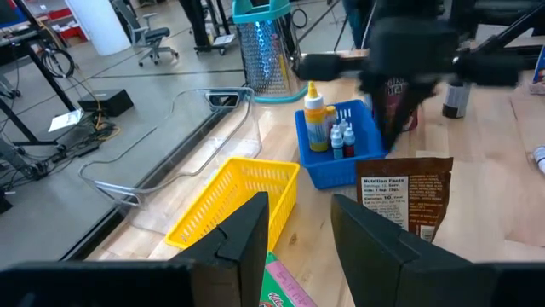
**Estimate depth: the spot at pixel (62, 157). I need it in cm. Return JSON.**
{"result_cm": 243.1}

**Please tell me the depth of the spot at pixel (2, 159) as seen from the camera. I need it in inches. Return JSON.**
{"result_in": 93.3}

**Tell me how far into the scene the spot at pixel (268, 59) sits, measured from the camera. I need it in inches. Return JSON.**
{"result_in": 23.5}

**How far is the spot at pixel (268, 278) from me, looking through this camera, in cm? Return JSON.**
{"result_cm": 17.2}

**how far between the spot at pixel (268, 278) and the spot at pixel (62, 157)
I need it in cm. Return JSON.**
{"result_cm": 294.4}

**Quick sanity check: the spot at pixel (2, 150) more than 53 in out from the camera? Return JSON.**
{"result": true}

